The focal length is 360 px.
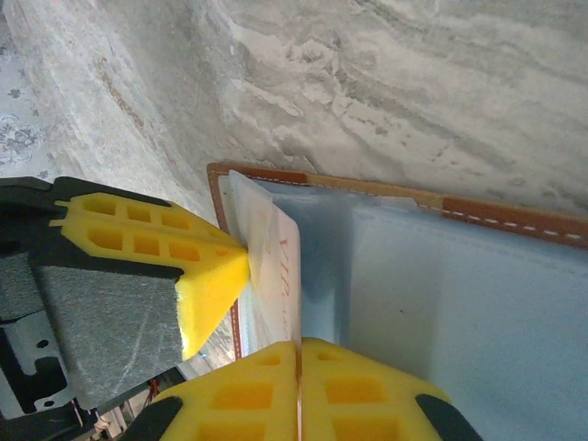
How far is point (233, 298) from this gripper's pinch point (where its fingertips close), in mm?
47

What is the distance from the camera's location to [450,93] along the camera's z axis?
0.067 meters

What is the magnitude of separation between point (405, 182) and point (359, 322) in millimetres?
39

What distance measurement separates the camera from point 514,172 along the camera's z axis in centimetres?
6.3

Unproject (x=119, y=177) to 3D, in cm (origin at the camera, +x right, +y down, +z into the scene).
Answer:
(-12.9, -3.2, 26.2)

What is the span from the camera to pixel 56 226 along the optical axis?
10.0cm

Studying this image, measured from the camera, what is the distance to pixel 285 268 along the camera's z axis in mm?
93

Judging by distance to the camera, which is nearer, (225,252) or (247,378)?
(247,378)

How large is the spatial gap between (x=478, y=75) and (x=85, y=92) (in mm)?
275

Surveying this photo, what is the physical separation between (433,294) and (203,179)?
0.113 meters

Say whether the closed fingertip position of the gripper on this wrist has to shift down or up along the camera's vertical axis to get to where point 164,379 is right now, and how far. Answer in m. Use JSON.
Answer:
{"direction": "down", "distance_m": 0.116}

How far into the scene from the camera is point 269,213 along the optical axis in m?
0.098

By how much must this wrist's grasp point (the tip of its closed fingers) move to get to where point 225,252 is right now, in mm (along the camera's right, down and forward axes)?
(-26, -24, 34)

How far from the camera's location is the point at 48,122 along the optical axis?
16.89 inches

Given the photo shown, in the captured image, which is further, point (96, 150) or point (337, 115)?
point (96, 150)

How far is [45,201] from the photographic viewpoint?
10.8 cm

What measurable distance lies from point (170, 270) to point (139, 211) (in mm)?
35

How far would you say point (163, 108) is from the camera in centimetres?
16.6

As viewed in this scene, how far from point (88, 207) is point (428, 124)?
108mm

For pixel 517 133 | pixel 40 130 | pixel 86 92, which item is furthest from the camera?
pixel 40 130

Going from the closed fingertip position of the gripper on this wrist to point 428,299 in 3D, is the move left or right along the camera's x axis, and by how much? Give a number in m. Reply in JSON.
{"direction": "right", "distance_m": 0.028}

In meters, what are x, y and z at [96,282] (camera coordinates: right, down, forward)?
(-0.052, 0.016, 0.093)

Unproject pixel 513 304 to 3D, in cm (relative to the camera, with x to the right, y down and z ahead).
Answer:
(4.0, 1.5, 6.5)

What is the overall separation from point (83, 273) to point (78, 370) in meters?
0.035

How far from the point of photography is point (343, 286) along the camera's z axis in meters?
0.096

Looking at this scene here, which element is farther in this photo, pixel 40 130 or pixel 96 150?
pixel 40 130

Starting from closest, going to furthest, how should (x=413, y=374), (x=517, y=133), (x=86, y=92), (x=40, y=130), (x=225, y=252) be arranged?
1. (x=517, y=133)
2. (x=413, y=374)
3. (x=225, y=252)
4. (x=86, y=92)
5. (x=40, y=130)
